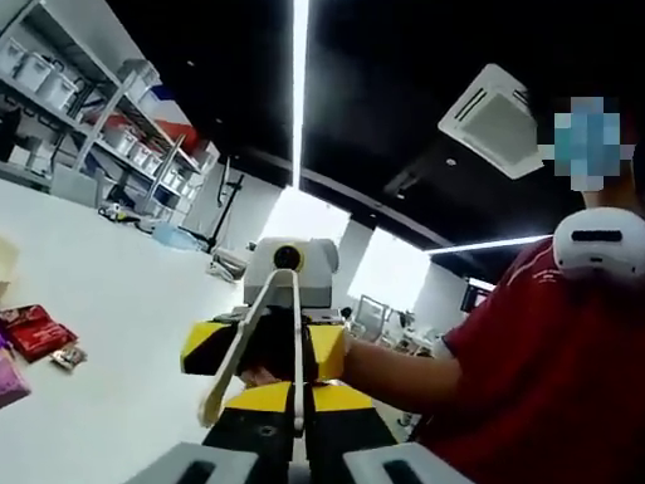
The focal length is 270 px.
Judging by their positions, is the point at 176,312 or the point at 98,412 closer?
the point at 98,412

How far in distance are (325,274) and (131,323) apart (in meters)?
0.295

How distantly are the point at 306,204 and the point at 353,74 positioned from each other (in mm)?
3595

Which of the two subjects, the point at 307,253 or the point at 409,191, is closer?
the point at 307,253

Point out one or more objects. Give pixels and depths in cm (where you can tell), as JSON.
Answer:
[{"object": "white table", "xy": [128, 341], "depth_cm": 25.0}, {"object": "red shirt", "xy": [568, 391]}]

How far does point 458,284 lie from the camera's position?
558.1 centimetres

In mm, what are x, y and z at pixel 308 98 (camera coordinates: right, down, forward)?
(-133, -1794, 2973)

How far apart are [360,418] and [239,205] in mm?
5914

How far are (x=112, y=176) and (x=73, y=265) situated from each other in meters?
3.308

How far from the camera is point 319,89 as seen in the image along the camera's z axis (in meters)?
2.740

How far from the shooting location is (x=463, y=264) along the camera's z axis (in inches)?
217.53

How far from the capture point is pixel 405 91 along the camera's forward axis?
2267 mm

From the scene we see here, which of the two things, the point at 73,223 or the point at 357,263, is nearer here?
the point at 73,223

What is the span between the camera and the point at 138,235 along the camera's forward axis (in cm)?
108.3

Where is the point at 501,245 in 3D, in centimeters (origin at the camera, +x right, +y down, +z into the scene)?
(323.3, -1.0, 400.6)

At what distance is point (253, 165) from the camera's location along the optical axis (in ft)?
18.305

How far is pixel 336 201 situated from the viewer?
18.267 ft

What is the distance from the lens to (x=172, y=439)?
14.6 centimetres
